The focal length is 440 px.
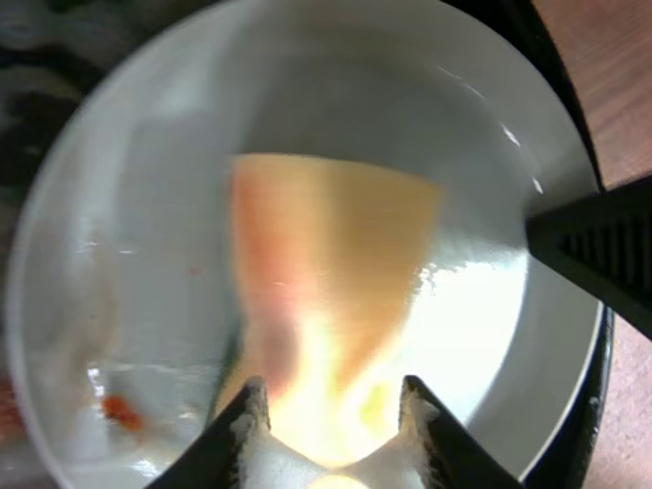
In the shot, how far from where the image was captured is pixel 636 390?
0.702 feet

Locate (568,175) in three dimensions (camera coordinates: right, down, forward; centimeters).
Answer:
(9.0, -2.5, 16.0)

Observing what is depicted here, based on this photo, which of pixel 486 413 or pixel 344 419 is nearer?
pixel 344 419

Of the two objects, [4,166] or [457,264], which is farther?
[457,264]

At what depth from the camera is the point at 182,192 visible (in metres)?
0.130

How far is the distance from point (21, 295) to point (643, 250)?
179 millimetres

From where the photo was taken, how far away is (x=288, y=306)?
142 millimetres

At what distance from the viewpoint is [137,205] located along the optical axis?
0.417 feet

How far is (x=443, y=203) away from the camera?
0.158 m

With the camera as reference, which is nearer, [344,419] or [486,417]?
[344,419]

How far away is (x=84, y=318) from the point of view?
0.128 m

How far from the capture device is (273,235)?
13.9 centimetres

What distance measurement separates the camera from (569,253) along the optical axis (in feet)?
0.497

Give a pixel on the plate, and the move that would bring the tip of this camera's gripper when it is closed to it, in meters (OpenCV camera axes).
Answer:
[79,204], offset (-0.070, -0.045, 0.028)

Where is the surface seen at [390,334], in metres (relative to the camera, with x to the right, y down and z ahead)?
(0.023, 0.032, 0.156)

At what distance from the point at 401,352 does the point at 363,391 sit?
0.067 feet

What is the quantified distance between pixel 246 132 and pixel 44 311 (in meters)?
0.077

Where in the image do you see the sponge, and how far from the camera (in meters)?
[325, 273], 0.143 meters

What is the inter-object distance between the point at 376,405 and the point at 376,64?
11.7cm
